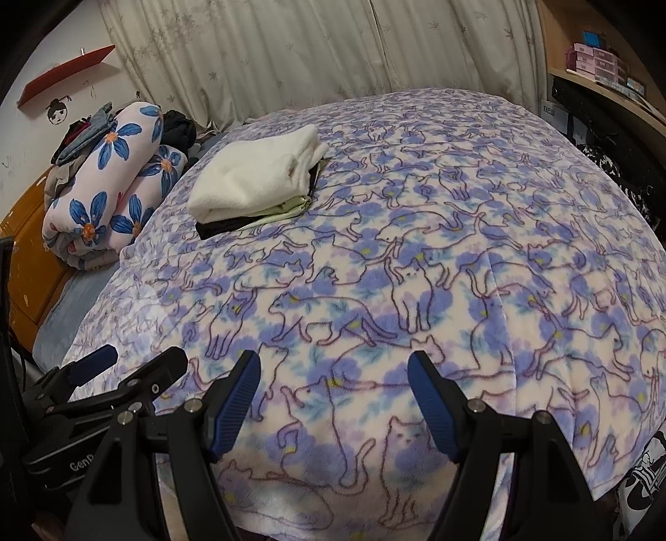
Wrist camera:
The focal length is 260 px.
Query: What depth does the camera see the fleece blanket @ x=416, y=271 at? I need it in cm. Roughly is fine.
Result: 32
